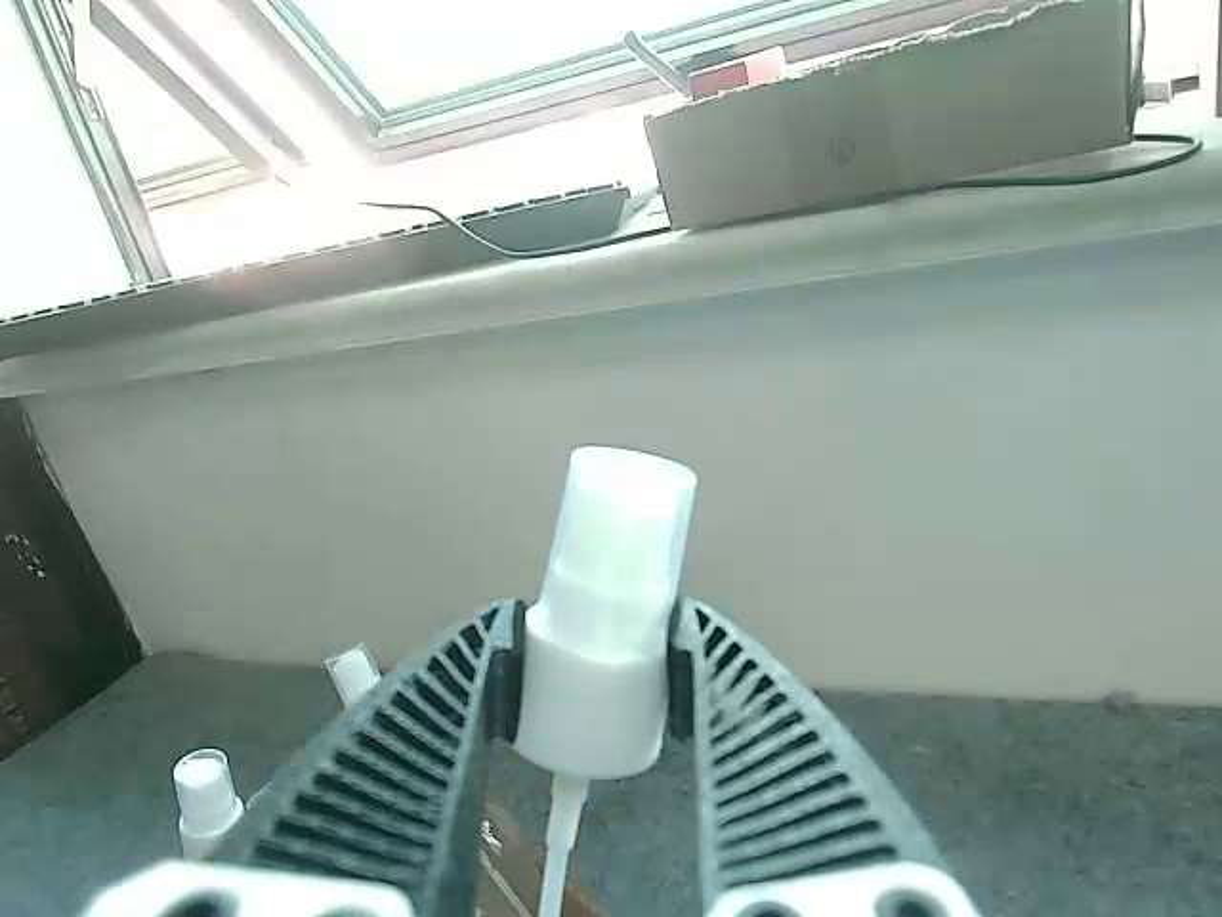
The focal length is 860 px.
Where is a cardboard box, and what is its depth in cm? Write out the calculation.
Location: (999, 90)
Edge pixels: (658, 165), (1130, 61)
Size in the image = sqrt((1130 - 658)^2 + (165 - 61)^2) = 483 px
Real size ≈ 17.5 cm
Distance from the camera = focal length * real size / size in the image = 860 * 17.5 / 483 = 31.2 cm
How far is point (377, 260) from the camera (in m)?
0.440
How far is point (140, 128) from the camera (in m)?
0.783
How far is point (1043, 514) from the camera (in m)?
0.399
